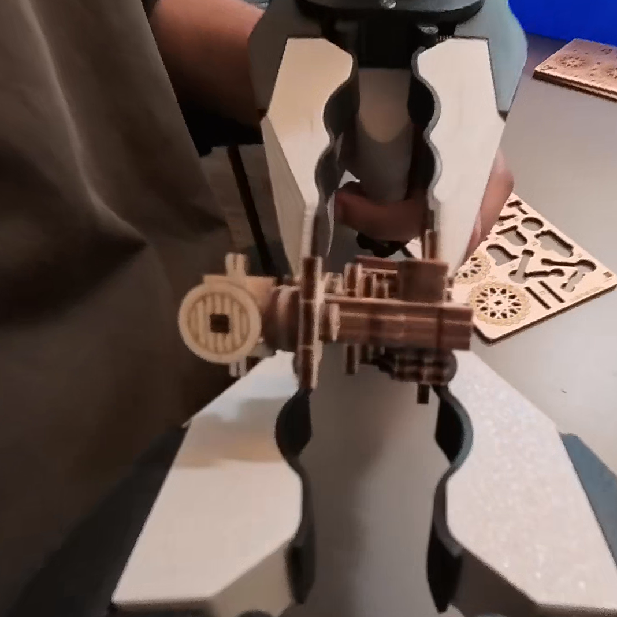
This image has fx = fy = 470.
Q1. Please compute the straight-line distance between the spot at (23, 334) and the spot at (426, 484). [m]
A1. 0.168

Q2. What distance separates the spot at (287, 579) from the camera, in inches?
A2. 2.6

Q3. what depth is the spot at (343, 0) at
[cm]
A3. 18.3

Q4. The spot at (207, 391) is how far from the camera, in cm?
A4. 23.4

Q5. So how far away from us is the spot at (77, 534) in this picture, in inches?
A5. 2.9

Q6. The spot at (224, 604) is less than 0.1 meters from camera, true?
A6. yes

